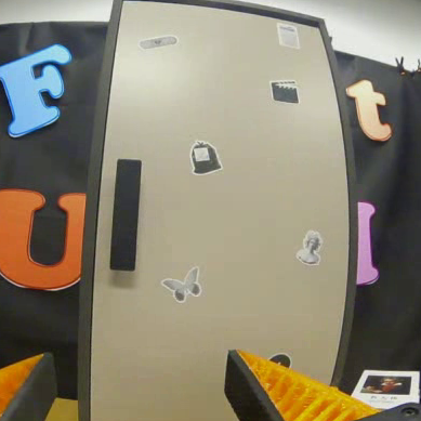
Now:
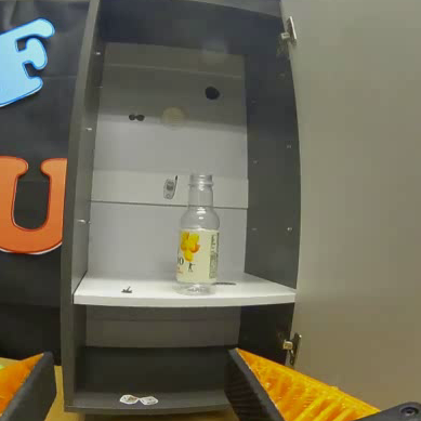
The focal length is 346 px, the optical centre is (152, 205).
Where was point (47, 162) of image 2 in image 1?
[64, 197]
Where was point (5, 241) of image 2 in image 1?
[21, 277]
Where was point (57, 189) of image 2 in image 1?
[75, 225]
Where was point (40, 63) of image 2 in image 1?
[57, 91]
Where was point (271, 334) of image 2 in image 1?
hidden
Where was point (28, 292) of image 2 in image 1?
[45, 328]
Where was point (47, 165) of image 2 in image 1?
[64, 199]
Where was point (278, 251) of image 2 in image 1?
hidden
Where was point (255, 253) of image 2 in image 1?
hidden
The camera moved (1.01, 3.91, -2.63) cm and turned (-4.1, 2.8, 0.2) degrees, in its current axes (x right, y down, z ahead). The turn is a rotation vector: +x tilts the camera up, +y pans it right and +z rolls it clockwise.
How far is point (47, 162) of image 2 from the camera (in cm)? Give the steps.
Same point in image 1: (64, 197)
Lens distortion: too large to triangulate
Depth: about 91.0 cm
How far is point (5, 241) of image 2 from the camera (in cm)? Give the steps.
Same point in image 1: (21, 277)
Lens distortion: too large to triangulate
Depth: about 87.3 cm
